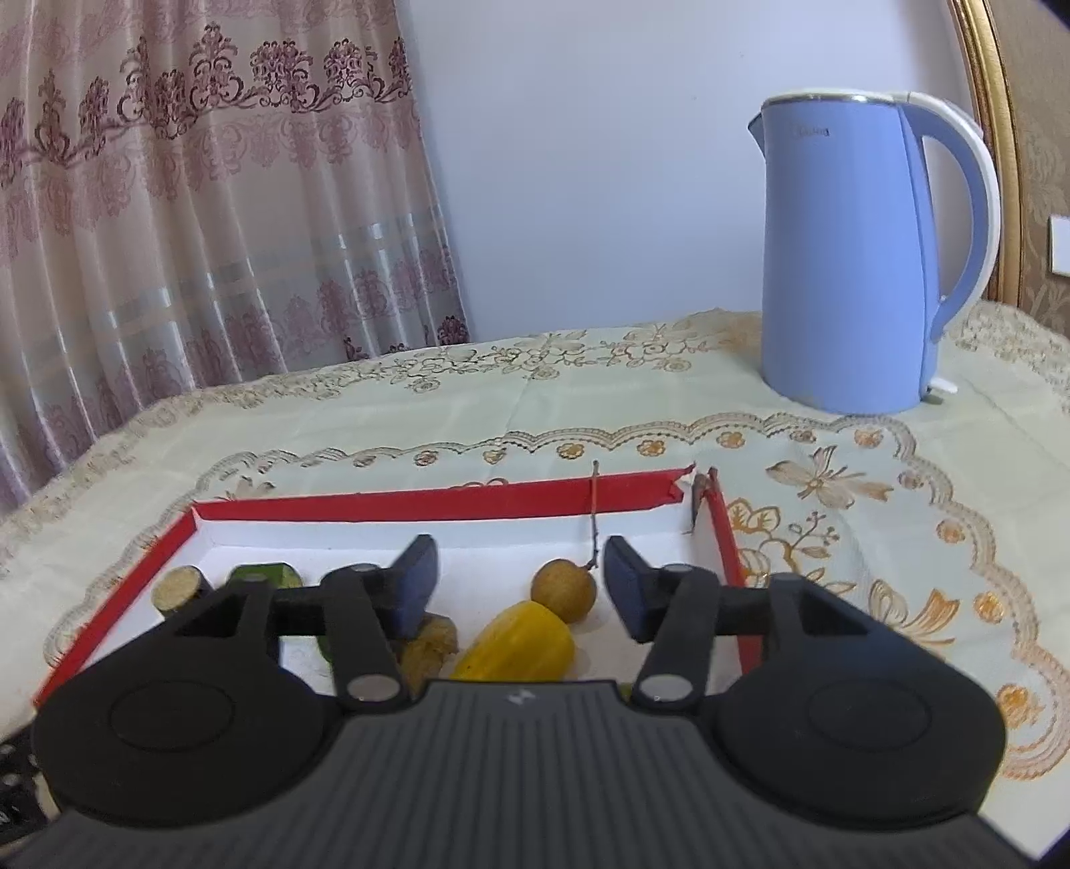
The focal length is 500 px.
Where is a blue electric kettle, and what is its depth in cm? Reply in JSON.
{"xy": [862, 255], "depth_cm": 26.6}
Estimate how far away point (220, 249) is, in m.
0.863
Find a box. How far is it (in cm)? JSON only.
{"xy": [429, 503], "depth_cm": 25.5}
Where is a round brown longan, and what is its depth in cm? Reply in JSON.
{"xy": [564, 589], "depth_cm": 19.0}
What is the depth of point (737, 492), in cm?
26.2
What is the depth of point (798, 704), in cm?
4.7
